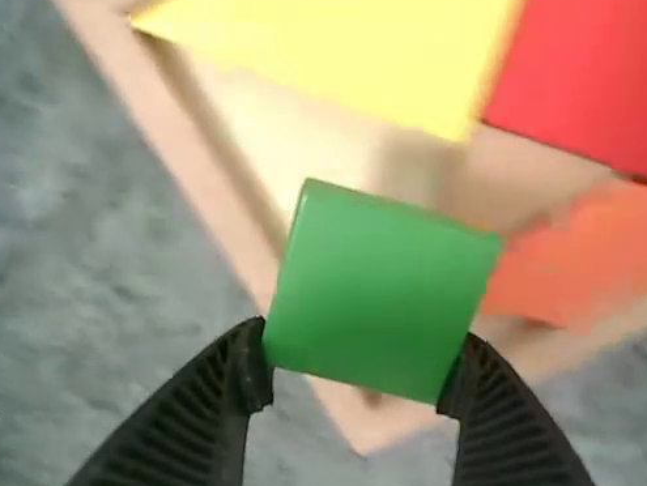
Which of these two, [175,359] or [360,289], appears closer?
[360,289]

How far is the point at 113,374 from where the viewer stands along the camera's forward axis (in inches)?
6.23

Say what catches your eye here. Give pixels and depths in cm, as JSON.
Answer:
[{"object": "yellow triangle", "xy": [353, 17], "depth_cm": 12.2}, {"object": "square wooden tray", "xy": [203, 187], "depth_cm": 13.5}, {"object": "red triangle", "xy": [628, 71], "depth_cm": 11.9}]

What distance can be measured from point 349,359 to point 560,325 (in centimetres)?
5.5

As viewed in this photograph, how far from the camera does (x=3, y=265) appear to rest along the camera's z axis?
150mm

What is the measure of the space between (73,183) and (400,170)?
7.7 centimetres

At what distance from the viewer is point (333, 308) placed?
116 mm

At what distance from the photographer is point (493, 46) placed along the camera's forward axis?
120 mm

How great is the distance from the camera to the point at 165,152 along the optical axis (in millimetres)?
131

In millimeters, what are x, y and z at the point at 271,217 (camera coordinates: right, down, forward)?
(-12, -6, 141)

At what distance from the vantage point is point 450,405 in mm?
111

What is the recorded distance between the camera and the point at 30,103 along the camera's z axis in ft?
0.45

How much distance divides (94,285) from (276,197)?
0.05 meters

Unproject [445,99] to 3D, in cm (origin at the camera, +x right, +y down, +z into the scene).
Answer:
(2.6, -3.0, 12.5)

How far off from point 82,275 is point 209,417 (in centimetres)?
6.9

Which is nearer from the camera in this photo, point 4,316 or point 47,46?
point 47,46

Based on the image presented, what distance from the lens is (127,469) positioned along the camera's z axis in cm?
8.7

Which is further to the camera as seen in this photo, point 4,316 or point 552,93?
point 4,316
